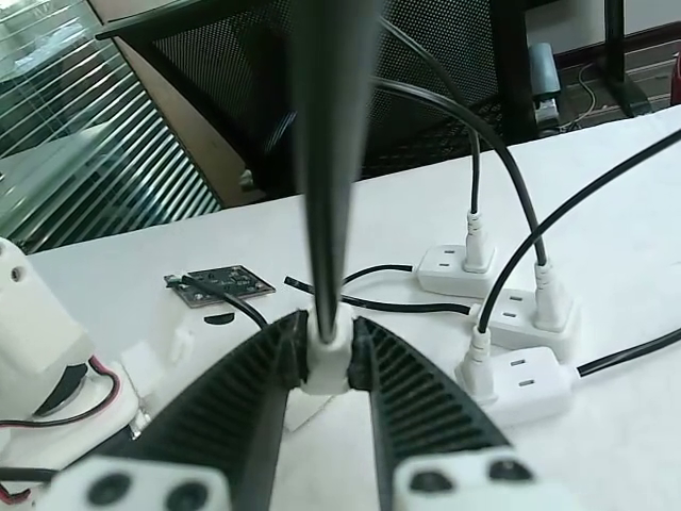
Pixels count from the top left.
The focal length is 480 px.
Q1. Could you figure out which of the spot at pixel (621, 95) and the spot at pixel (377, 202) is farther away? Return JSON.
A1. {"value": "spot at pixel (621, 95)"}

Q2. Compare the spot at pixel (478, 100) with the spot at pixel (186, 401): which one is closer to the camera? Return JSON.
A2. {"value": "spot at pixel (186, 401)"}

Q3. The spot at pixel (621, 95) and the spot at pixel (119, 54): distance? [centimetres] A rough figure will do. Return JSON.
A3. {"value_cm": 152}

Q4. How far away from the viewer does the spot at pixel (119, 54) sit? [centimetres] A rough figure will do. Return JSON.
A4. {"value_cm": 112}

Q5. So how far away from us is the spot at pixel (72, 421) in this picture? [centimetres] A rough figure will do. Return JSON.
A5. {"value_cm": 18}

